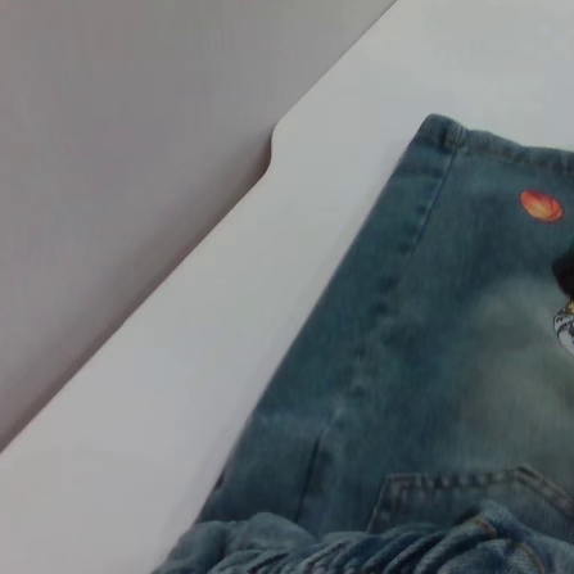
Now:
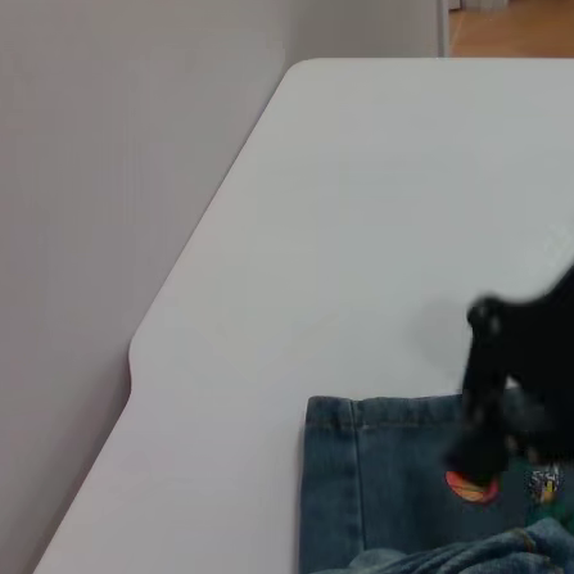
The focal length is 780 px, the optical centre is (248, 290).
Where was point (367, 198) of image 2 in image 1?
[535, 54]
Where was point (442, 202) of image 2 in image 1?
out of view
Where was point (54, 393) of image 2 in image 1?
[204, 143]
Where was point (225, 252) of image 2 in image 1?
[380, 72]
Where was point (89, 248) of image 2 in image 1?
[268, 14]
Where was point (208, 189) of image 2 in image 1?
[376, 11]
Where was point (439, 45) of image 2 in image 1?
out of view
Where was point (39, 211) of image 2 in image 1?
out of view
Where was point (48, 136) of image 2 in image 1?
out of view
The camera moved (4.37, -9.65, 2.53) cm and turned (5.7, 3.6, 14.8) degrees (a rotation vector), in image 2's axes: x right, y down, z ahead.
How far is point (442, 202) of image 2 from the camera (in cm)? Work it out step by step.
Same point in image 1: out of view, so can't triangulate
Depth ~ 60.6 cm
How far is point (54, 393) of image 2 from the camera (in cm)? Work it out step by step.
Same point in image 1: (204, 143)
Lens distortion: small
Corrected for the turn = (204, 143) rotated by (-5.7, -3.6, -14.8) degrees = (130, 243)
Shift in y = 243 - 393 = -150 px
Pixels from centre = 243 - 290 = -47 px
Depth = (focal length * move down - pixels from centre * move ahead) / shift = (780 * (-9.65) - (-47) * 2.53) / (-150) = (-7527 - (-118.91)) / (-150) = -7408.09 / (-150) = 49.4 cm
